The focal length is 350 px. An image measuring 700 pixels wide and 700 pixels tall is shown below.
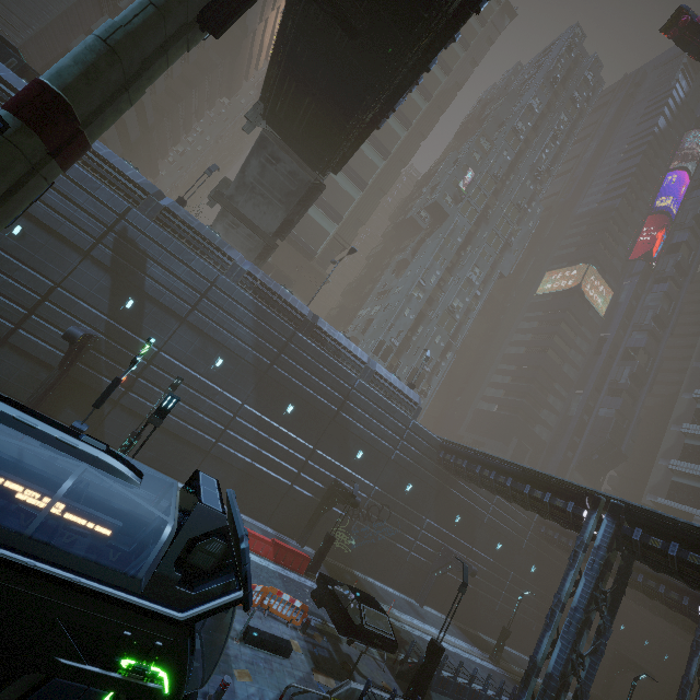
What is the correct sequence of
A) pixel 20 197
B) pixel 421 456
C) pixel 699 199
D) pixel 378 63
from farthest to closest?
pixel 699 199 > pixel 421 456 > pixel 378 63 > pixel 20 197

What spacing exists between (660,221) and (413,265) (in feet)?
183

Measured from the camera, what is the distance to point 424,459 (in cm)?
2889

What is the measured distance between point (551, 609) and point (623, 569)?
14.4 feet

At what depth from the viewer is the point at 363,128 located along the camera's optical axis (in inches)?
711

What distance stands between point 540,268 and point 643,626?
2251 inches

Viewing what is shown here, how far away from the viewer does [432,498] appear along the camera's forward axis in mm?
29469

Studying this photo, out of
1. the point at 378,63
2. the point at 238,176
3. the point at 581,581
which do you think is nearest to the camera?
the point at 378,63

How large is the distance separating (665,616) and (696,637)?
56.1 feet

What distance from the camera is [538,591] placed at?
113ft

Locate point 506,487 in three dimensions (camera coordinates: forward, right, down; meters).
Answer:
(22.69, 10.17, 8.90)

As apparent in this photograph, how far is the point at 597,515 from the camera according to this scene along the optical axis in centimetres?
1797

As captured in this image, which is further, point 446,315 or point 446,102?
point 446,102

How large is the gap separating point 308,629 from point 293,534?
33.1ft

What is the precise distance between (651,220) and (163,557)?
309ft

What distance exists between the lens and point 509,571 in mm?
32844

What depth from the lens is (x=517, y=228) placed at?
182 ft

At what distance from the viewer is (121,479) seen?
6207mm

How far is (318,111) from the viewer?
1767 centimetres

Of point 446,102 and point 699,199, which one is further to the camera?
point 699,199

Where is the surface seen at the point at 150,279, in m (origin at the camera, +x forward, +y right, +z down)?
(20.77, -11.84, -4.19)

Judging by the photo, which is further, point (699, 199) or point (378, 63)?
point (699, 199)

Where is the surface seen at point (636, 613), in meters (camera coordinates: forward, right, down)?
(41.47, 33.89, 31.17)
